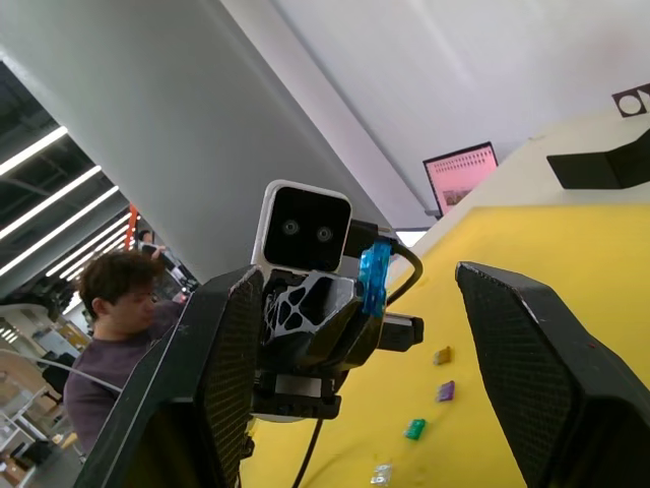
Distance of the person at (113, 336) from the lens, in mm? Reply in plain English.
Along the camera's viewing axis, the person at (113, 336) is 989 mm out.
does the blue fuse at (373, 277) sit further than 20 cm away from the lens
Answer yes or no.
No
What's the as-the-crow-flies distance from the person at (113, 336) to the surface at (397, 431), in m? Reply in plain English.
The person at (113, 336) and the surface at (397, 431) are 0.864 m apart.
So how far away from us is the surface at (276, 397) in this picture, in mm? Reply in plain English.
From the lens, the surface at (276, 397) is about 175 mm away.
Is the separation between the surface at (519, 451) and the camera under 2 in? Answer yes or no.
No
